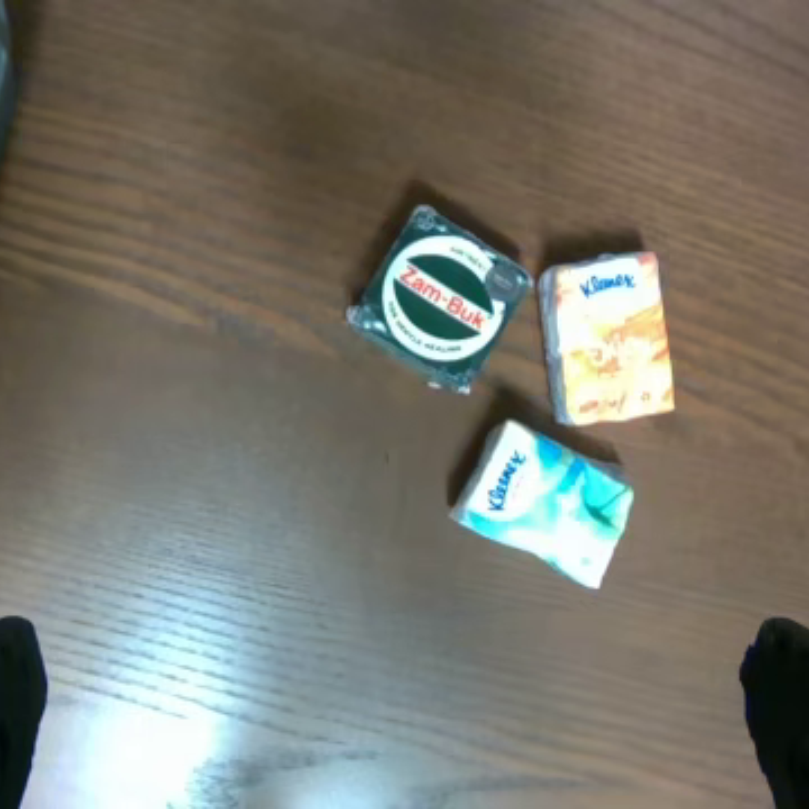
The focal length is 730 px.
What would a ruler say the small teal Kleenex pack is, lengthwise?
7.3 centimetres
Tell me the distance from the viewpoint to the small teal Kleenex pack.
32.2 centimetres
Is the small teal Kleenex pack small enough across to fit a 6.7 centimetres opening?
Yes
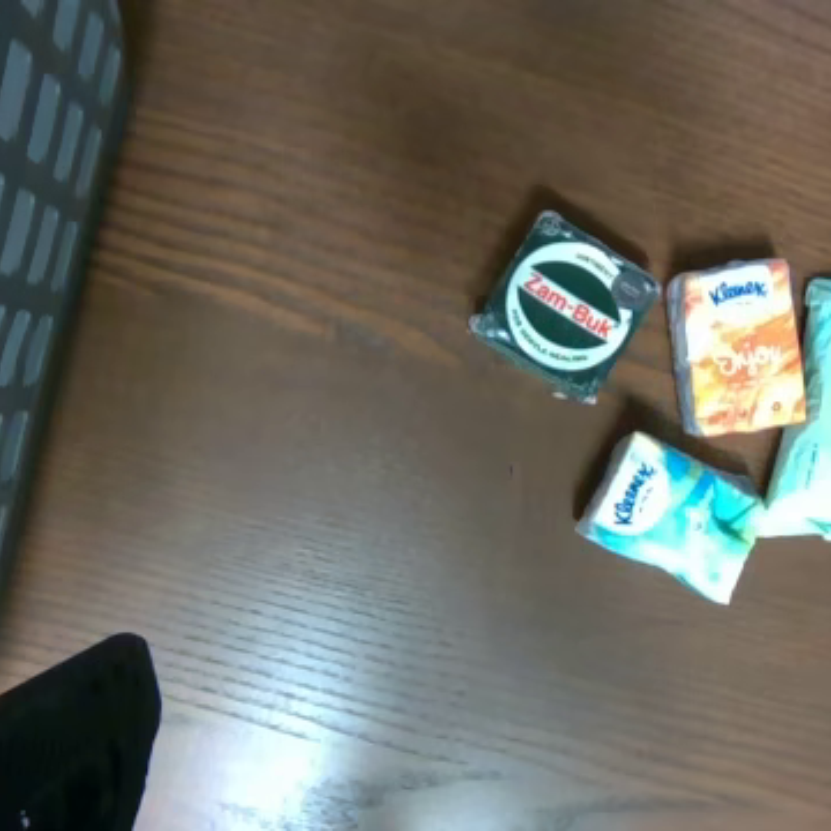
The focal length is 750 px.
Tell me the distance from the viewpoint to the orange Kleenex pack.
32.8 centimetres
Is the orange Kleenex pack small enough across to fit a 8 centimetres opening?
Yes
